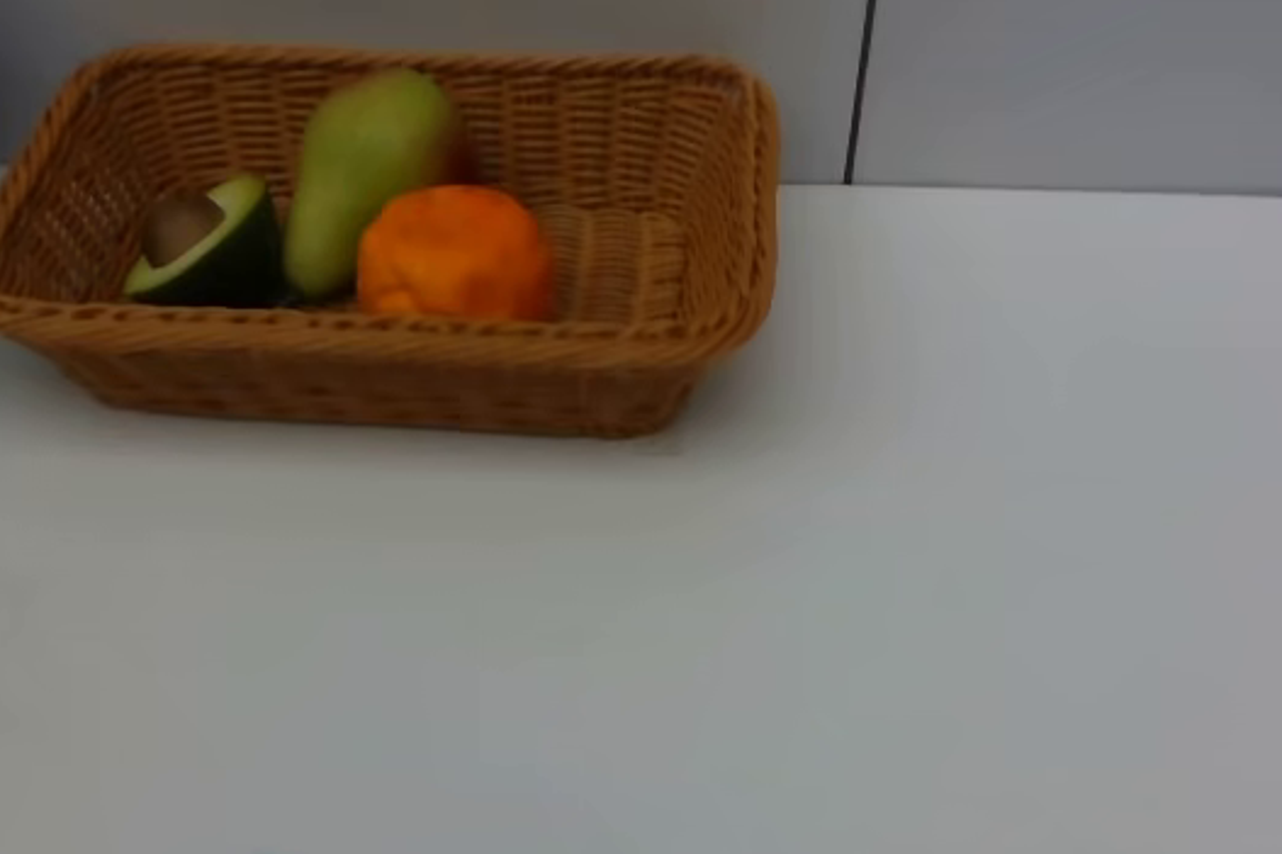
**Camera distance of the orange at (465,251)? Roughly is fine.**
53 cm

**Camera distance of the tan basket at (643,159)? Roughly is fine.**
63 cm

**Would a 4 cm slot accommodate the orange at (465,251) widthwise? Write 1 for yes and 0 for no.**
0

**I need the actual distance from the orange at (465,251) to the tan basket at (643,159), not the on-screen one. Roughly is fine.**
14 cm

